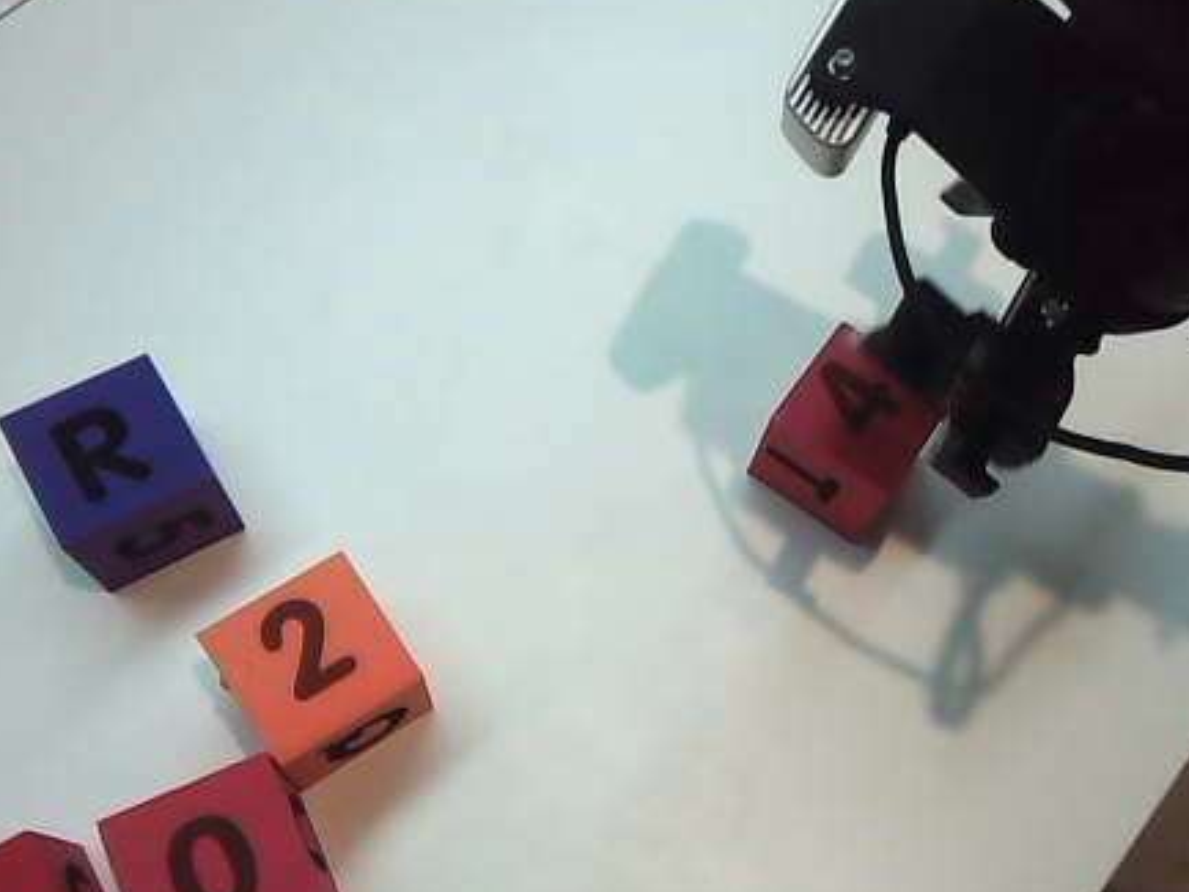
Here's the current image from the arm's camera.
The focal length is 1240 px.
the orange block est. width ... 50 millimeters
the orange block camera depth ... 391 millimeters
